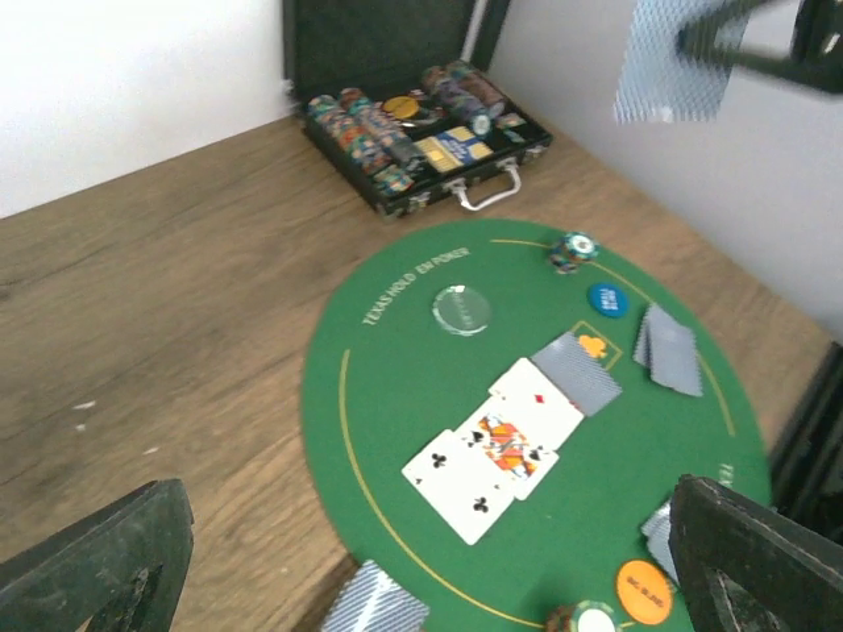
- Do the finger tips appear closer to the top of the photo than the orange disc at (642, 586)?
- Yes.
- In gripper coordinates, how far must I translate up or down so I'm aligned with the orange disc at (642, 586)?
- Down by 31.7 centimetres.
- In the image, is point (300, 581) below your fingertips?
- Yes.
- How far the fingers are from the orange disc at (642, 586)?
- Approx. 43.2 centimetres.
